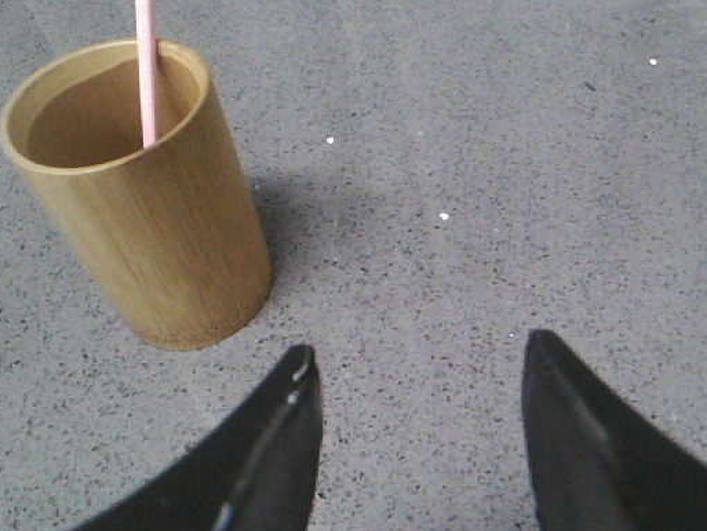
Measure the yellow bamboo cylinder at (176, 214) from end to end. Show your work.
Actual span ≈ 14.5 cm
Endpoints: (70, 54), (247, 321)
Span in the image = √((247 − 70)² + (321 − 54)²) = 320 px
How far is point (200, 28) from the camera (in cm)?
52.5
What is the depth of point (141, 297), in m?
0.296
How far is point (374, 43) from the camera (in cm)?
50.5
